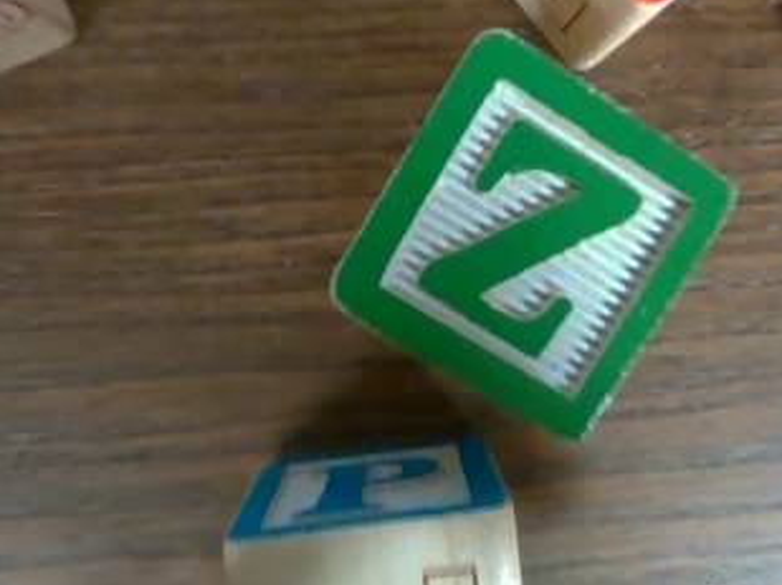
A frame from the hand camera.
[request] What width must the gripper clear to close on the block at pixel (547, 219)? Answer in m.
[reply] about 0.03 m
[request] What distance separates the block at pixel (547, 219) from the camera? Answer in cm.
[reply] about 8 cm
